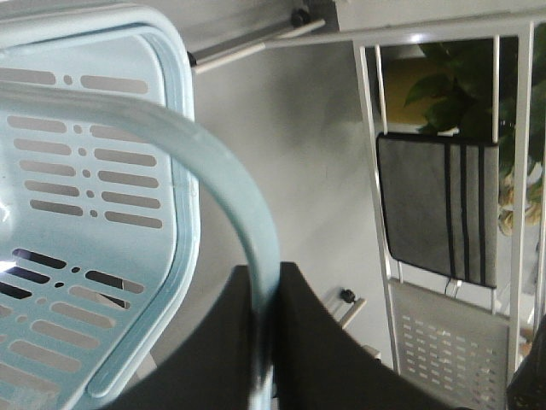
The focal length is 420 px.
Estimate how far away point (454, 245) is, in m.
1.13
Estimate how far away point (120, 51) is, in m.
0.24
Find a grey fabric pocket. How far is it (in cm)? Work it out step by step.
Position in the image: (438, 179)
Edges: (383, 209), (497, 211)
Apparent size = √((497 − 383)² + (211 − 209)²) = 114 px
Actual size ≈ 30.2 cm
Distance from the camera = focal length × actual size / apparent size = 420 × 30.2 / 114 = 111.3 cm
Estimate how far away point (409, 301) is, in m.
1.36
